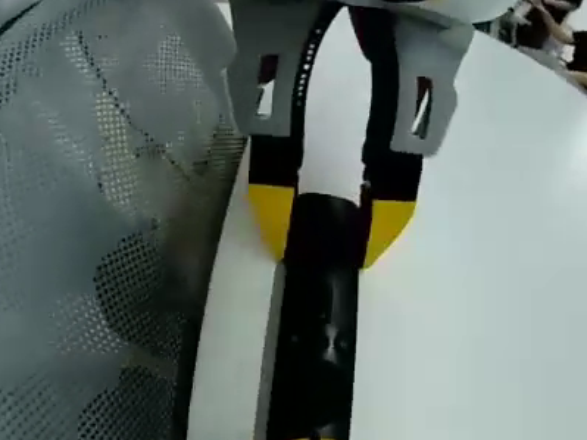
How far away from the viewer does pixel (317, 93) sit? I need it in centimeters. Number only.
25.9
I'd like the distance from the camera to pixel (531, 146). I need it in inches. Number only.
10.6
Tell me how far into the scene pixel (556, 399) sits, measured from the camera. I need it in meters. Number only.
0.122
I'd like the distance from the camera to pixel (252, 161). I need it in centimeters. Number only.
13.3
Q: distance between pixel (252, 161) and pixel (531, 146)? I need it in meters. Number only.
0.318
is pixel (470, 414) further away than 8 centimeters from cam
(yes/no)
yes
